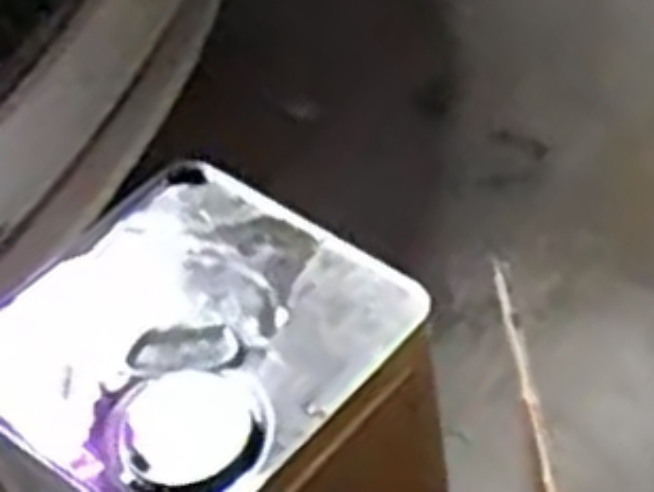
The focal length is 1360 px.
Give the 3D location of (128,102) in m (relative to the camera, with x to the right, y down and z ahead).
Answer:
(-0.240, -0.174, 1.713)

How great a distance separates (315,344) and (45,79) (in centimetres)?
61.2

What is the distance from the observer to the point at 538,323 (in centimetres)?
172.2

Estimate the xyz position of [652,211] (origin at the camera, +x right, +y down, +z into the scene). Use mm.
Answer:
(428, -47, 1768)

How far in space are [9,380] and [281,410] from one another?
0.676 ft

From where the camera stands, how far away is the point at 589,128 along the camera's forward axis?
6.091 feet

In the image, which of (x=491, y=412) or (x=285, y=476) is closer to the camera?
(x=285, y=476)

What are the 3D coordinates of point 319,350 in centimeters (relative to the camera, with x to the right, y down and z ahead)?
(-0.5, 6.7, 87.1)

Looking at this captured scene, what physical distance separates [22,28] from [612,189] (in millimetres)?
818

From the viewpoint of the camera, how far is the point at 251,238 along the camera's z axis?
94.9 cm

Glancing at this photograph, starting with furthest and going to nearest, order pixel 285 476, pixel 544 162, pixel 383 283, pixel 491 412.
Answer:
pixel 544 162 > pixel 491 412 > pixel 383 283 > pixel 285 476

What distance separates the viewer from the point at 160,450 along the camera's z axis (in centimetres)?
82.3

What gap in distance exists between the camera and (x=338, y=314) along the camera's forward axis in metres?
0.888

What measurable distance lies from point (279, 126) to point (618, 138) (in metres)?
0.469

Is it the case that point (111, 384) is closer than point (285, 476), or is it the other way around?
point (285, 476)

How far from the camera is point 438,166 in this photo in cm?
187.8

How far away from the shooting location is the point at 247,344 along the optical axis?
87.8cm

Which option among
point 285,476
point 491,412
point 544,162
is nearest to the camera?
point 285,476

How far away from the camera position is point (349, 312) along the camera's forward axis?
88.9 cm

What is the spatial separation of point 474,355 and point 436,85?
1.564 ft

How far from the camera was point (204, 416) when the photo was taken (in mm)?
841

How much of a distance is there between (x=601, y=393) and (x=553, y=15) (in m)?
0.610
